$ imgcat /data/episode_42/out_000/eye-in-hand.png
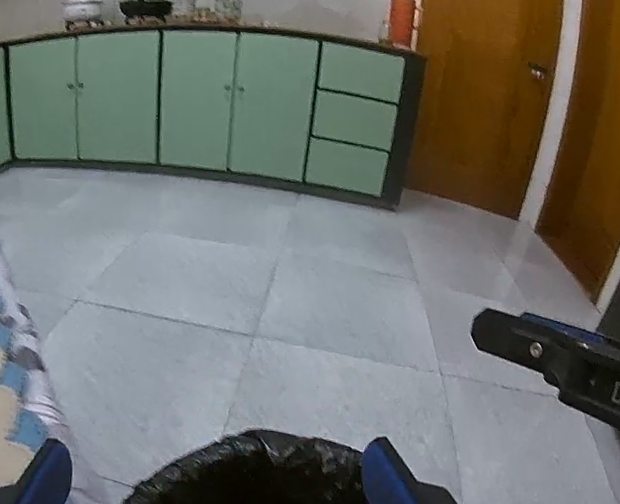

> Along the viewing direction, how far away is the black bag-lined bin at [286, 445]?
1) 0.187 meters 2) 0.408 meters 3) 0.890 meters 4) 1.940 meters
2
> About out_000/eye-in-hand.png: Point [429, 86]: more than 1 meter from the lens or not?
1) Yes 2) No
1
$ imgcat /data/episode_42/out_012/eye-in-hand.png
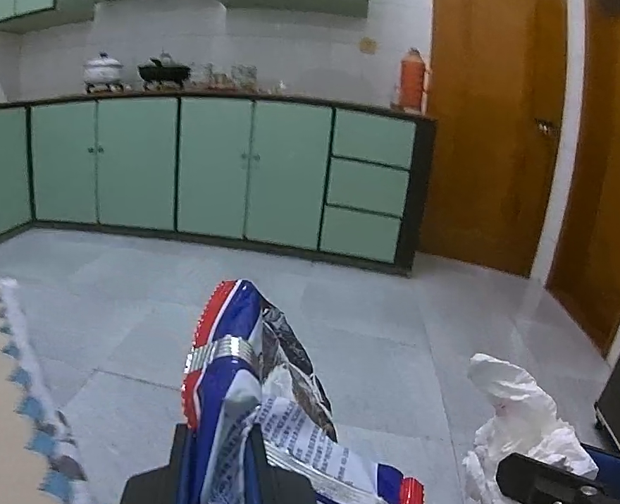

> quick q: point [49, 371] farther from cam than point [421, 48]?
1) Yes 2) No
2
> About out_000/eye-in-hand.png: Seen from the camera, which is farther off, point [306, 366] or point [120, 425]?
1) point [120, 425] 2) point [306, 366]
2
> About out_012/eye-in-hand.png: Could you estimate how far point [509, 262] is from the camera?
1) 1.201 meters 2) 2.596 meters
2
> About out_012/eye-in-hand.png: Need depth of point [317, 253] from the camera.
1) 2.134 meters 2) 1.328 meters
1
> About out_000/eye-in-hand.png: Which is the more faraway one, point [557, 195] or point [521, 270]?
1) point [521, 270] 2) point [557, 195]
2
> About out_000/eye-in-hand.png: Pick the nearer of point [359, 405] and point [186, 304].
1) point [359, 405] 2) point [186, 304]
1
